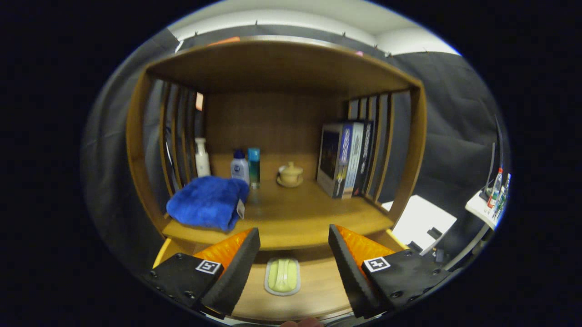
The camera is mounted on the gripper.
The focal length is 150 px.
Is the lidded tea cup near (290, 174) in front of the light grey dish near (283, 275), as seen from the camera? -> No.
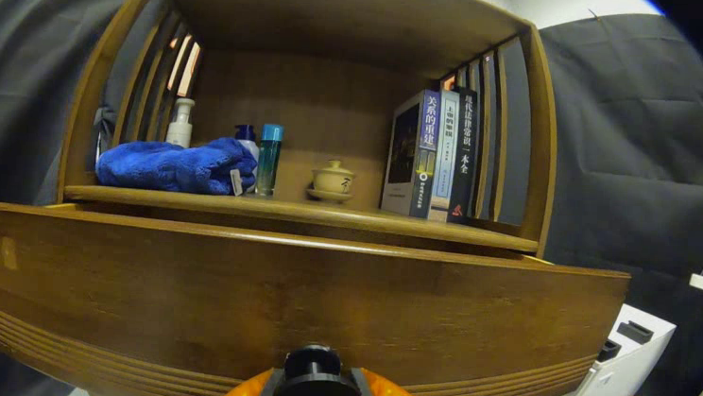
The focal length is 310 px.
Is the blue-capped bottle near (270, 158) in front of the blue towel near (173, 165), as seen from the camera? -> No.
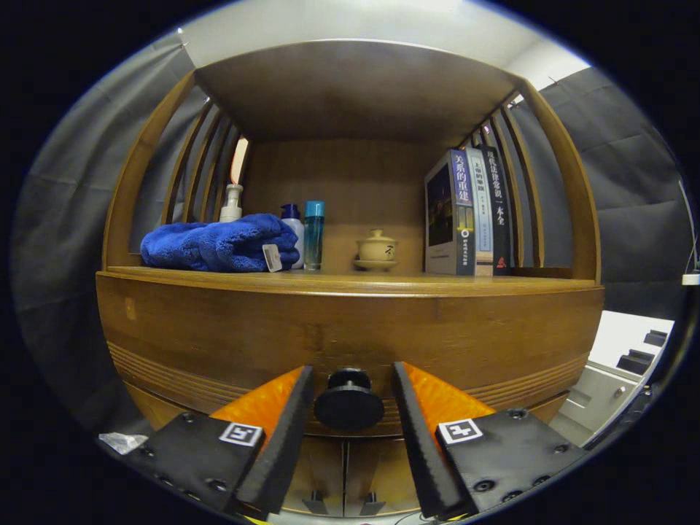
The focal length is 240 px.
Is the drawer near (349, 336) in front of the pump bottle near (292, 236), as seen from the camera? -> Yes.
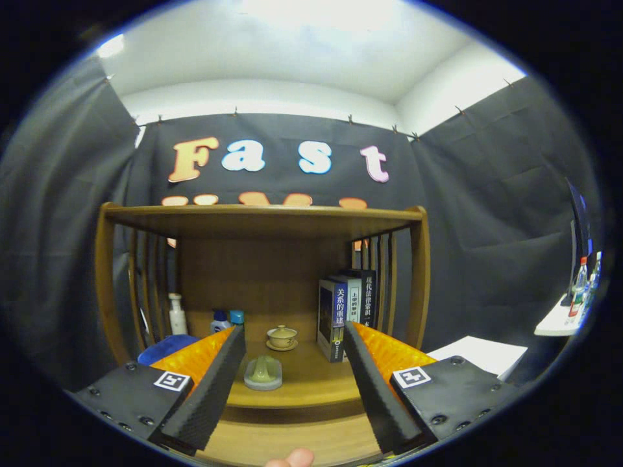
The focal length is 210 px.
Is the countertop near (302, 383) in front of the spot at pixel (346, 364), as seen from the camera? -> Yes.
